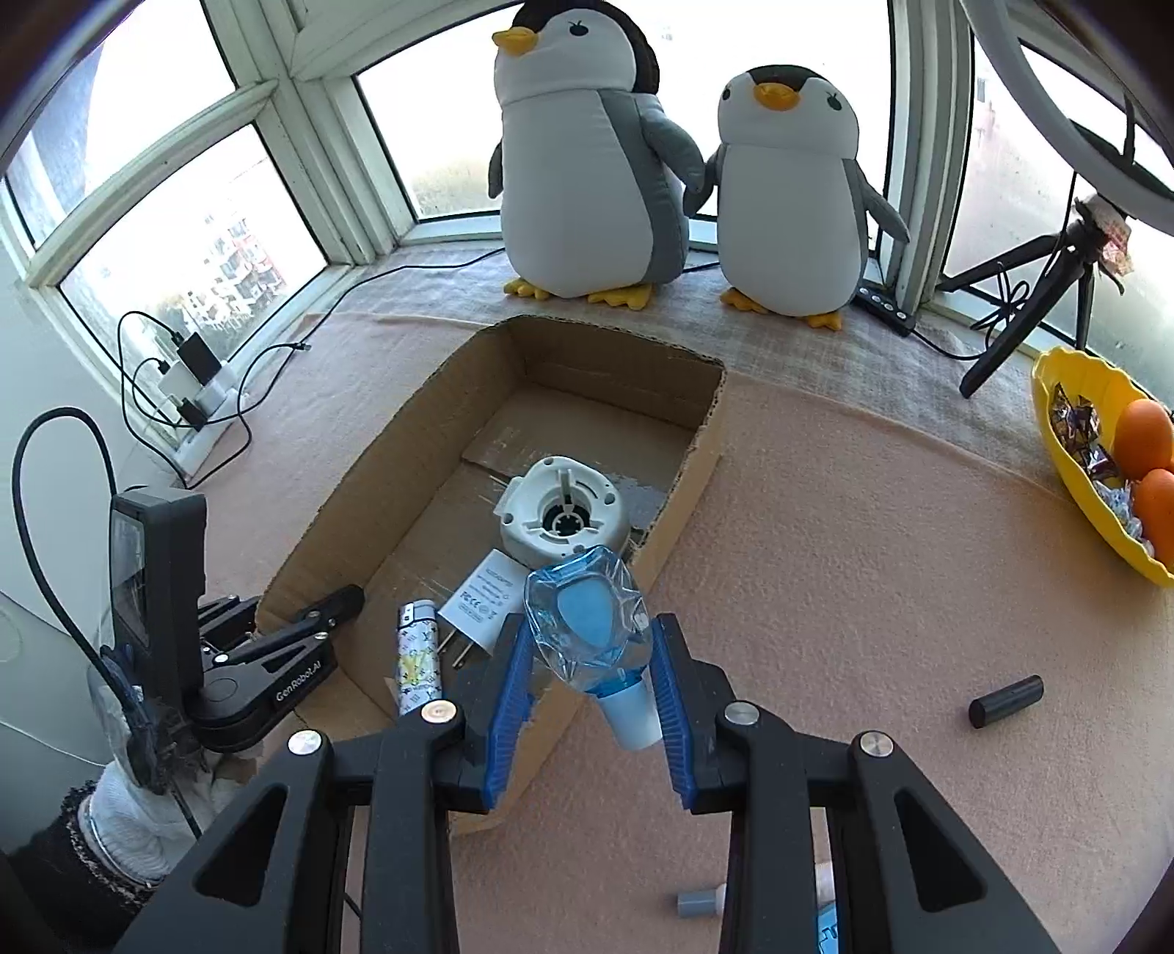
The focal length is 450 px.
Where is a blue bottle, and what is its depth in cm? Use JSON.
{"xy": [585, 604], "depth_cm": 10.5}
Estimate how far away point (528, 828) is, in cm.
18.2
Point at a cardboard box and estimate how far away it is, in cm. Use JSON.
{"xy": [629, 405], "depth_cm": 29.4}
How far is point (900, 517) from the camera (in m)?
0.226
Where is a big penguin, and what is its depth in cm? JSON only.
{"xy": [593, 220], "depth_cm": 31.7}
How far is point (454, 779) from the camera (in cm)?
6.2
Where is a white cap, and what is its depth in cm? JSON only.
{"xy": [629, 710], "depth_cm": 10.9}
